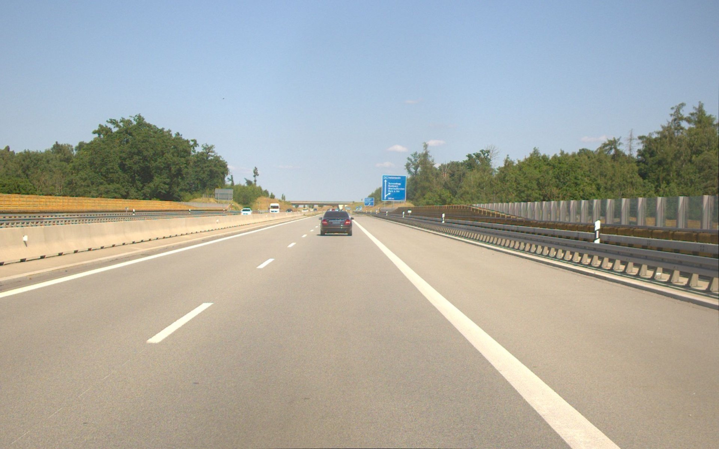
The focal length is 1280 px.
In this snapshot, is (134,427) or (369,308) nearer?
(134,427)

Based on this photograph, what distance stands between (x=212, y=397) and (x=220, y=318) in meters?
7.11

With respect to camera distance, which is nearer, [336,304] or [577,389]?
[577,389]

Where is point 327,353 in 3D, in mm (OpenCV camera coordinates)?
(-306, 1382, 13362)

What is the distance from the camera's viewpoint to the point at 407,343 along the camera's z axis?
14257 millimetres

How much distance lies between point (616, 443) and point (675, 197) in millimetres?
23863

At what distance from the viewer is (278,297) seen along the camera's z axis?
69.3 ft

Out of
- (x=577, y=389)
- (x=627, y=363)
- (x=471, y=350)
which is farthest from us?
(x=471, y=350)

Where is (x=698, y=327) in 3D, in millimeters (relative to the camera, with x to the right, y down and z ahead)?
(4345, 1368, 16339)

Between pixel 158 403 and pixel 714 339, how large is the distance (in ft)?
24.9

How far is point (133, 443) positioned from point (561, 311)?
11.4 meters

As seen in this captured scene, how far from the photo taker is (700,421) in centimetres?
921

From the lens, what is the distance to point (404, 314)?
18.1 m

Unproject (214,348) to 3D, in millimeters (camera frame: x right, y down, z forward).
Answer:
(-1531, 1363, 13744)

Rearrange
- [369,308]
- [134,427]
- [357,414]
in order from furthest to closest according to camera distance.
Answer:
[369,308]
[357,414]
[134,427]

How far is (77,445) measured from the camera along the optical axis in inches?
321

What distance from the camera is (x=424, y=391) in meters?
10.6

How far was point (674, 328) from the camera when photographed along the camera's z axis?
16211mm

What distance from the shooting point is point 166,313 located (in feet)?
59.2

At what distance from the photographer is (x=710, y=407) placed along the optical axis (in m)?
9.85

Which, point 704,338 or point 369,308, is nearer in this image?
point 704,338

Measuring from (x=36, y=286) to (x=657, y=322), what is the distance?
39.1ft

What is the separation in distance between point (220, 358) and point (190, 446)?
182 inches
